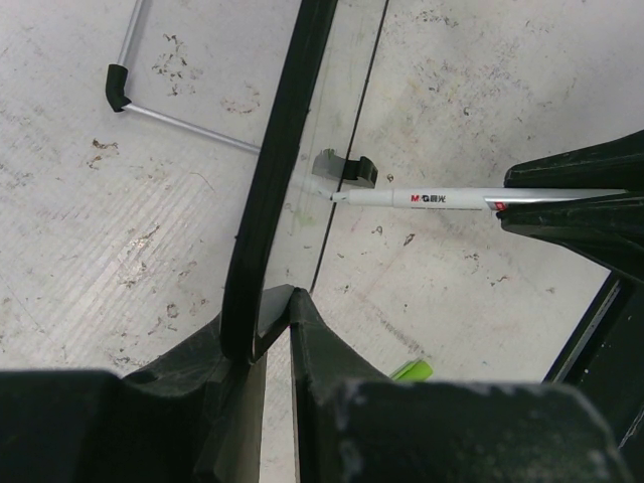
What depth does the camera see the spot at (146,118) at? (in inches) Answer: 10.1
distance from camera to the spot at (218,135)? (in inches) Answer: 10.5
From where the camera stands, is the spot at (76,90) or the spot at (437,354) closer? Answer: spot at (76,90)
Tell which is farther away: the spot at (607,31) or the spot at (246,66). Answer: spot at (607,31)
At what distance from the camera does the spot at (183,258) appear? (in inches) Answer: 10.4
